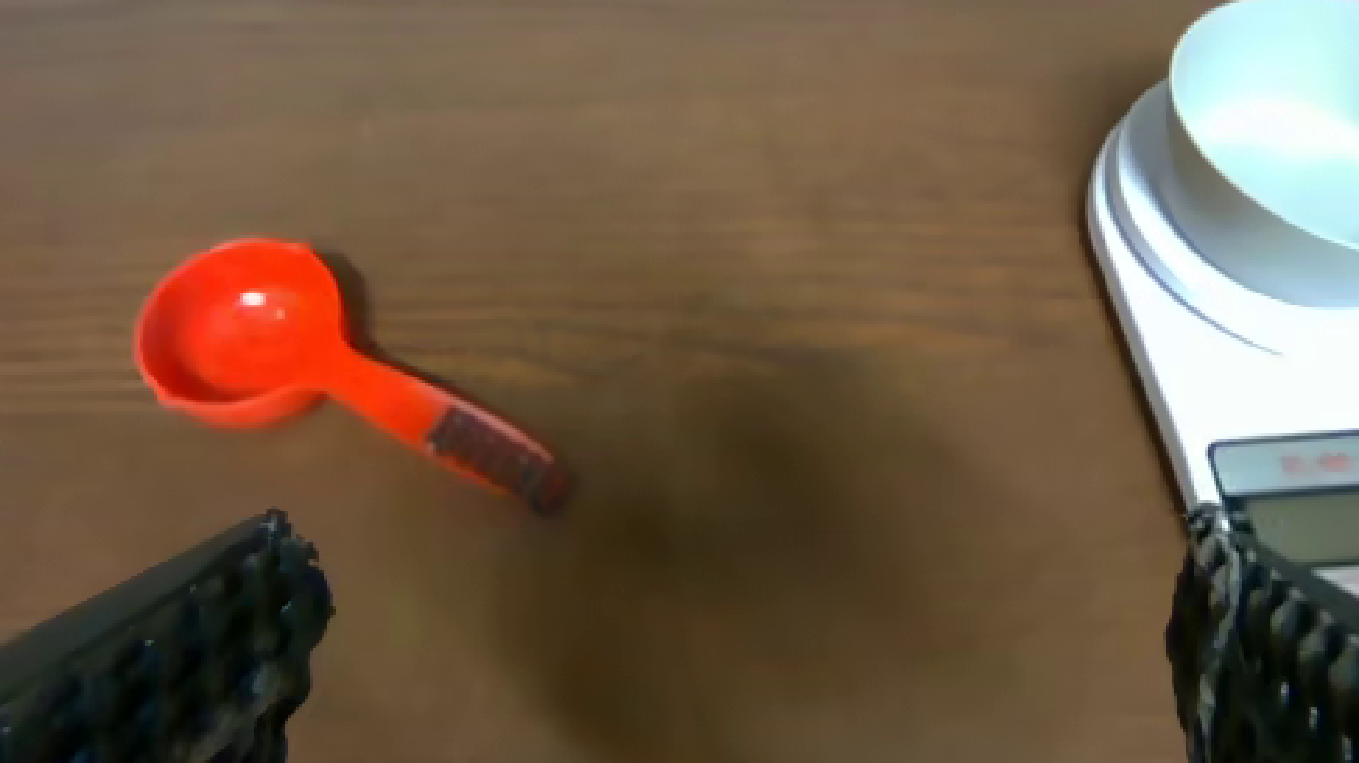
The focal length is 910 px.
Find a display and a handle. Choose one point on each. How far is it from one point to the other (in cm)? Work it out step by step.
Display: pixel (1340, 526), depth ≈ 27.2 cm
Handle: pixel (457, 431), depth ≈ 29.5 cm
Gap in the image plane ≈ 27.5 cm
Depth gap = 29.5 - 27.2 = 2.3 cm
Distance = √(gap in the image plane² + depth gap²) = √(27.5² + 2.3²) = 27.6 cm
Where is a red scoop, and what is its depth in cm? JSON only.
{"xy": [247, 353], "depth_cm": 32.0}
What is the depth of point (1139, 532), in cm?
28.9
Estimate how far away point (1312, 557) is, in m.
0.27
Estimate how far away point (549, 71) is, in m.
0.42
